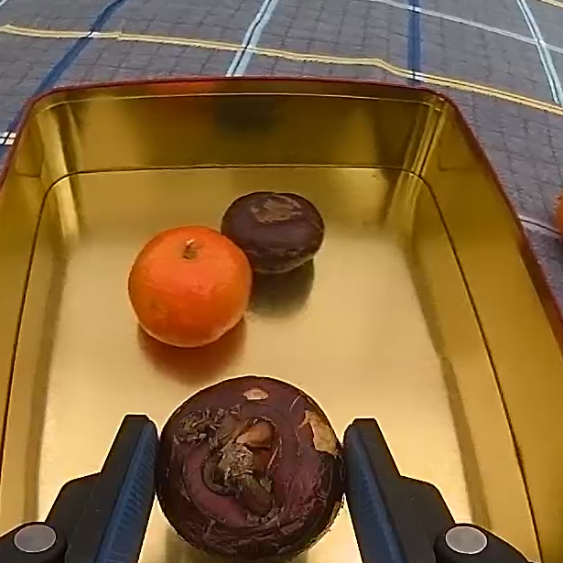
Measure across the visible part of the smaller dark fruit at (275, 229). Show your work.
Actual size ≈ 3.4 cm
Edge pixels: (246, 194), (304, 262)
Size in the image = √((304 − 246)² + (262 − 194)²) = 89 px
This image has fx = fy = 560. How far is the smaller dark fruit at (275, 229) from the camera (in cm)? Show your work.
Depth = focal length × actual size ÷ size in the image = 560 × 3.4 ÷ 89 = 21.4 cm
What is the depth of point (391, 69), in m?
0.315
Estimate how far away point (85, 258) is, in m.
0.219
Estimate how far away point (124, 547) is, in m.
0.080
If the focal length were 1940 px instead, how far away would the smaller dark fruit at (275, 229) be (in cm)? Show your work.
Depth = focal length × actual size ÷ size in the image = 1940 × 3.4 ÷ 89 = 74.1 cm
